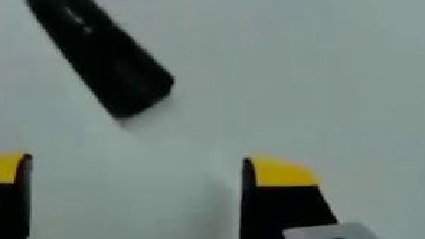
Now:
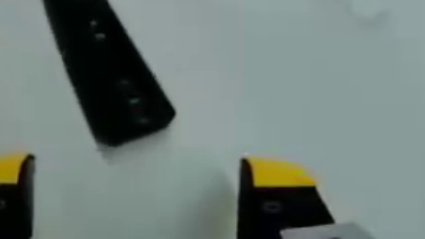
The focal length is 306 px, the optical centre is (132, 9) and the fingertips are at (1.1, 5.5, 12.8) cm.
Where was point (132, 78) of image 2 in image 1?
[127, 59]
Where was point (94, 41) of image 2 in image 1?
[83, 34]
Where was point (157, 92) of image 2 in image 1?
[153, 66]
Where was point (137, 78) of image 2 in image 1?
[132, 59]
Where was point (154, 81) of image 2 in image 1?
[149, 57]
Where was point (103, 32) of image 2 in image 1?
[89, 26]
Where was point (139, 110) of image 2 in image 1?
[139, 83]
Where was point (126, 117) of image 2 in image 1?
[130, 91]
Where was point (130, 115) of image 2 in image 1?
[132, 90]
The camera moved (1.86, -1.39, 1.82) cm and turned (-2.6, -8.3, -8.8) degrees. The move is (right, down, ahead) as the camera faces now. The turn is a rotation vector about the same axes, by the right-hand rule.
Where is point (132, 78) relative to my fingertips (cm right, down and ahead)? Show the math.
Same point in image 1: (127, 59)
Lens distortion: small
Corrected for the turn = (127, 59) rotated by (2.6, 8.3, 8.8) degrees = (165, 47)
Disparity in x = 165 - 132 = 33 px
Pixels from centre = 165 - 132 = 33 px
Depth = (focal length × move right - pixels from centre × move ahead) / disparity = (306 × 1.86 - 33 × 1.82) / 33 = (569.16 - 60.06) / 33 = 509.1 / 33 = 15.4 cm
Right of the camera = (x - centre x) × depth / focal length = (132 - 132) × 15.4 / 306 = 0.0 cm
Down from the camera = (y - centre y) × depth / focal length = (78 - 9) × 15.4 / 306 = 3.5 cm
Offset = (right, down, depth) - fingertips = (0.0, 3.5, 15.4) - (1.1, 5.5, 12.8) = (-1.1, -2.0, 2.6) cm
Would the fingertips close on that exact spot? no
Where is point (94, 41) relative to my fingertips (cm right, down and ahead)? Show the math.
Same point in image 1: (83, 34)
Lens distortion: small
Corrected for the turn = (83, 34) rotated by (2.6, 8.3, 8.8) degrees = (126, 16)
Disparity in x = 126 - 94 = 32 px
Pixels from centre = 126 - 132 = -6 px
Depth = (focal length × move right - pixels from centre × move ahead) / disparity = (306 × 1.86 - (-6) × 1.82) / 32 = (569.16 - (-10.92)) / 32 = 580.08 / 32 = 18.1 cm
Right of the camera = (x - centre x) × depth / focal length = (94 - 132) × 18.1 / 306 = -2.2 cm
Down from the camera = (y - centre y) × depth / focal length = (41 - 9) × 18.1 / 306 = 1.9 cm
Offset = (right, down, depth) - fingertips = (-2.2, 1.9, 18.1) - (1.1, 5.5, 12.8) = (-3.3, -3.6, 5.3) cm
Would the fingertips close on that exact spot? no
